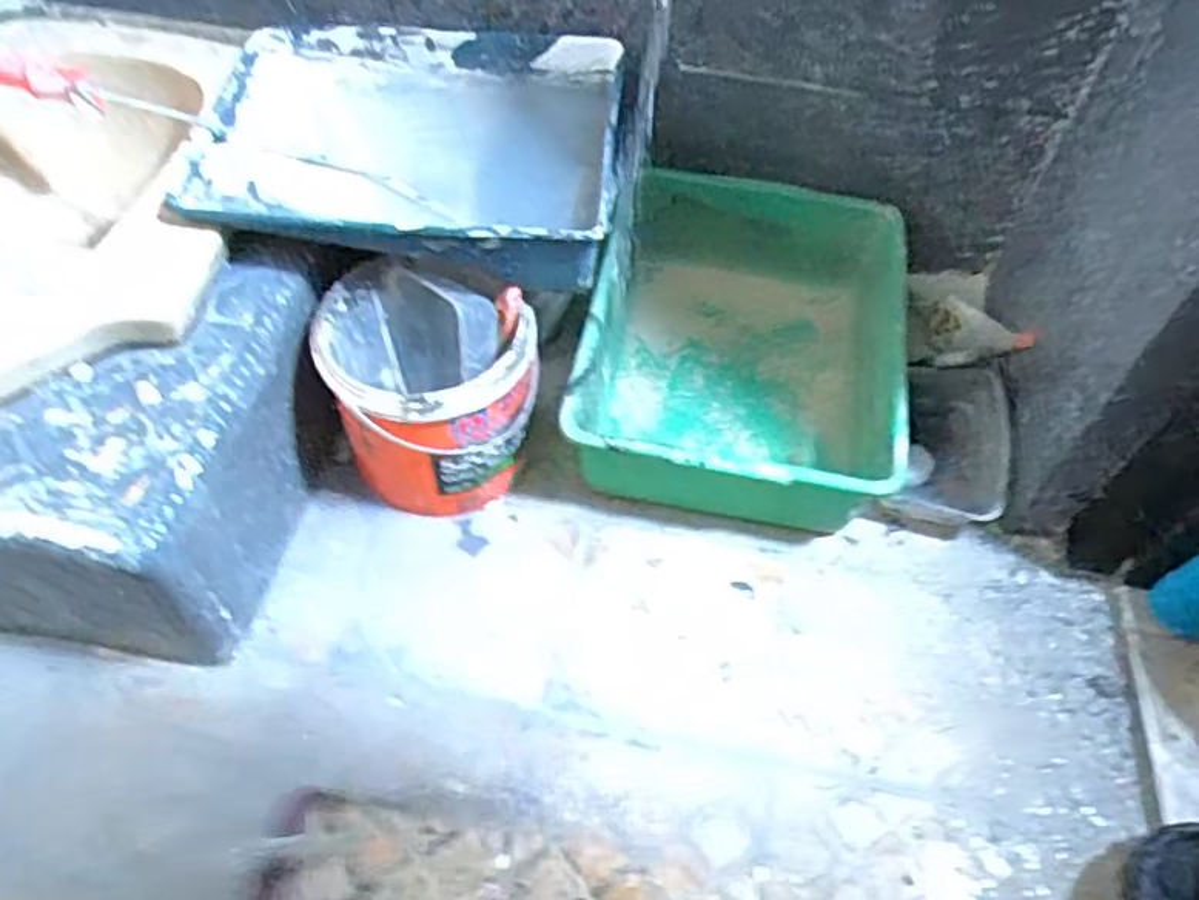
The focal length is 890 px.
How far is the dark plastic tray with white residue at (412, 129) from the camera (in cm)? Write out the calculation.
Endpoints: (206, 114), (618, 194)
Actual span ≈ 38.3 cm
Span in pixels = √((618 − 206)² + (194 − 114)²) = 420 px
Distance from the camera = focal length × actual span / span in pixels = 890 × 38.3 / 420 = 81.2 cm
